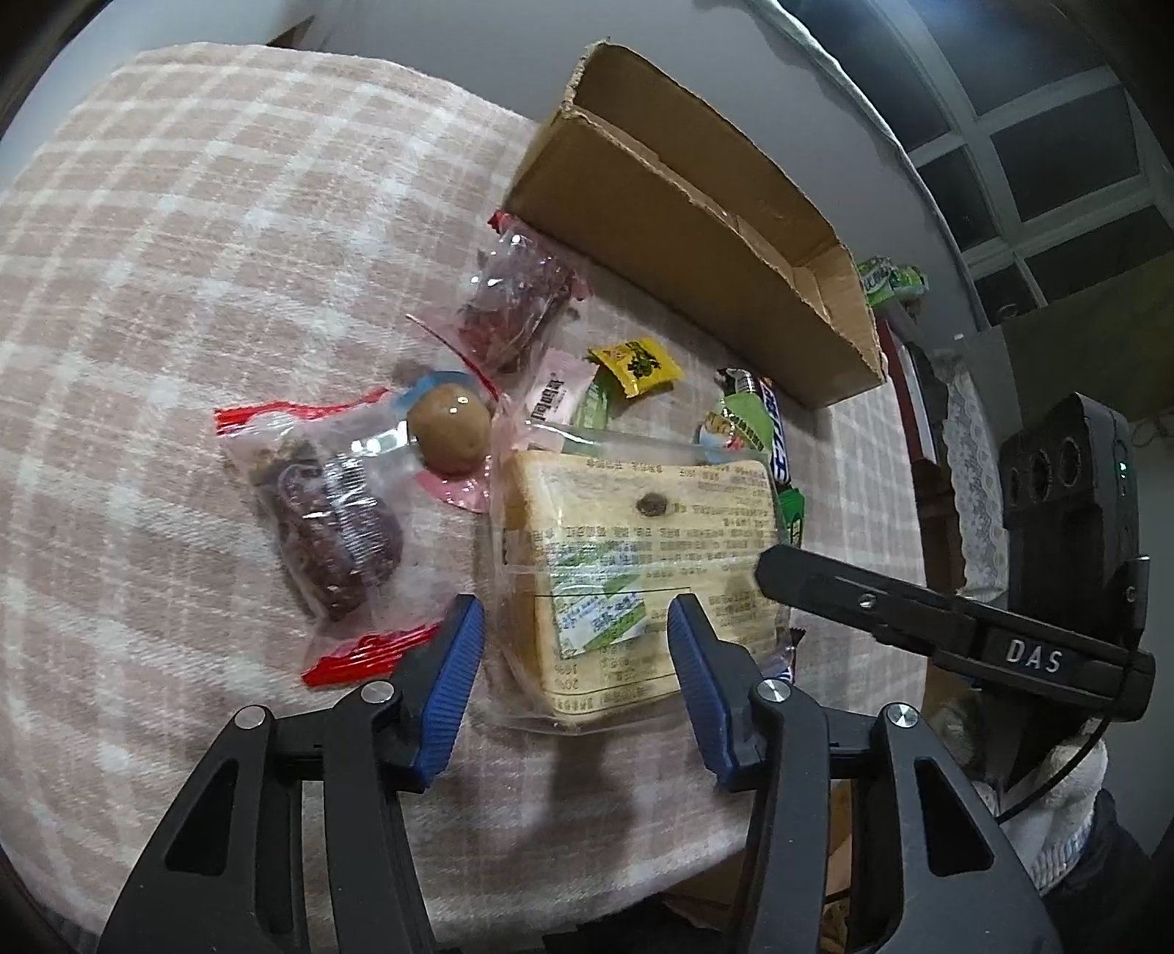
depth order the open cardboard box vs the brown ball - farther:
open cardboard box
